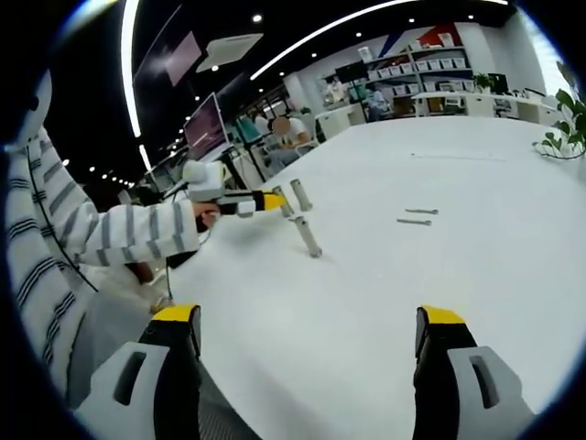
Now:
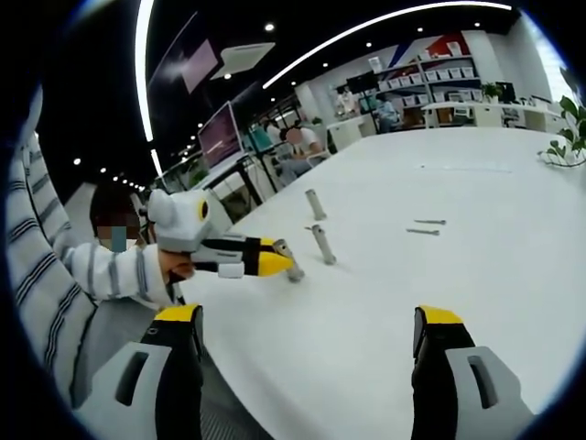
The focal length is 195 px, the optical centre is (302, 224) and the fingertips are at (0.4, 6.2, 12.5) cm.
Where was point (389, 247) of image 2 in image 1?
[378, 237]
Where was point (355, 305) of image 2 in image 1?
[343, 300]
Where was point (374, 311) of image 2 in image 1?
[363, 306]
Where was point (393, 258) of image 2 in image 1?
[382, 249]
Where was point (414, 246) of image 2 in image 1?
[404, 237]
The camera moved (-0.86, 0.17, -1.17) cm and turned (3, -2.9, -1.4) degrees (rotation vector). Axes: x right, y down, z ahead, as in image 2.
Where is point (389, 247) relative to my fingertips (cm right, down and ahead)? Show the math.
Same point in image 1: (378, 237)
Lens distortion: small
Without the rotation = (378, 237) rotated by (-3, 2.9, 1.4) degrees = (390, 250)
Shift in y = 250 - 247 = 3 px, too small to triangulate
Depth ≈ 25.4 cm
Right of the camera ≈ 12.3 cm
Down from the camera ≈ 3.2 cm
From the fingertips = (right, down, depth) - fingertips = (12.3, 3.2, 25.4) - (0.4, 6.2, 12.5) = (11.9, -3.0, 12.9) cm
Would the fingertips close on that exact spot? no
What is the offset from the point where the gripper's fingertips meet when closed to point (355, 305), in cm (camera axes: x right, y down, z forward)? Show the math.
Same point in image 1: (343, 300)
Lens distortion: small
Without the rotation = (343, 300) rotated by (-3, 2.9, 1.4) degrees = (352, 314)
Shift in y = 314 - 305 = 9 px, too small to triangulate
Depth ≈ 20.0 cm
Right of the camera ≈ 6.0 cm
Down from the camera ≈ 9.2 cm
From the fingertips = (right, down, depth) - fingertips = (6.0, 9.2, 20.0) - (0.4, 6.2, 12.5) = (5.6, 3.0, 7.5) cm
Would the fingertips close on that exact spot? no
